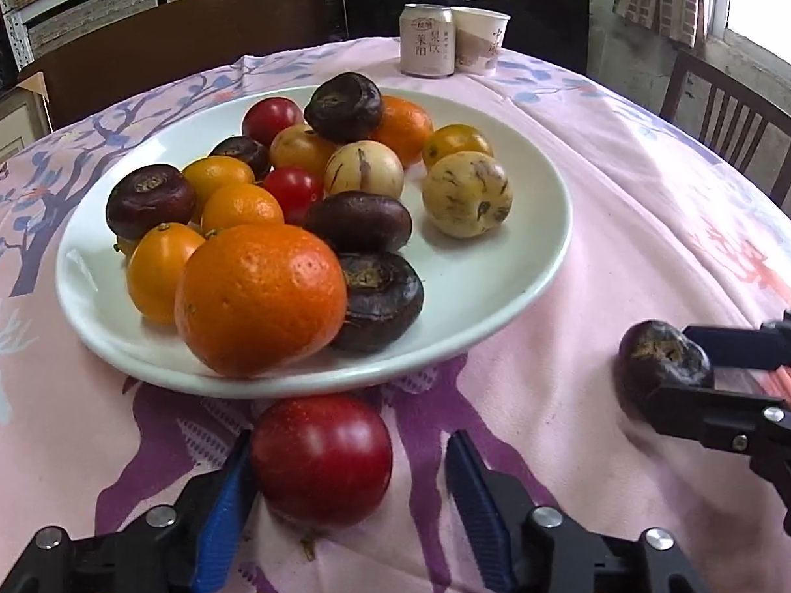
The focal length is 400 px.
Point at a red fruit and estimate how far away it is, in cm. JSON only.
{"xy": [322, 459], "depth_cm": 9.3}
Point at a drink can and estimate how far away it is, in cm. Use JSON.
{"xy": [426, 40], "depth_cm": 34.9}
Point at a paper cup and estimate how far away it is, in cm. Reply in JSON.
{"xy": [480, 40], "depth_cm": 35.4}
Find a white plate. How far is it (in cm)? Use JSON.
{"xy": [480, 283], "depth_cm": 15.9}
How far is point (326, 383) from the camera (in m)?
0.10
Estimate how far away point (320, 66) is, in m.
0.42
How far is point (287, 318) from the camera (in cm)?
9.4
